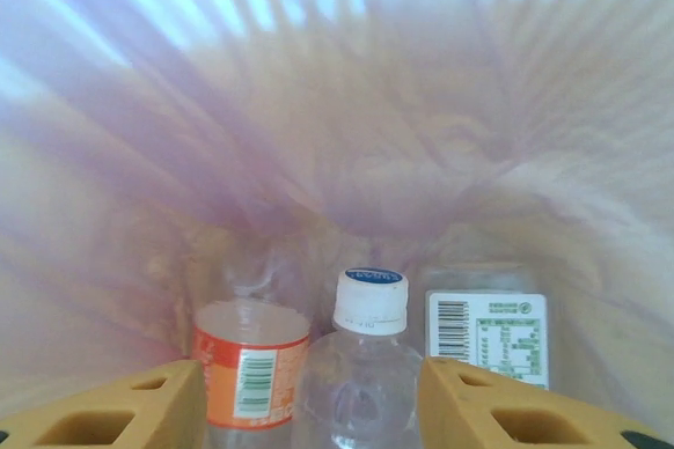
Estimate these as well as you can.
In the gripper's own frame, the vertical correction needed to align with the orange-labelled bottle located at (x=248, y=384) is 83 mm down.
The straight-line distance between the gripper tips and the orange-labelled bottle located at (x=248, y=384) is 117 mm.
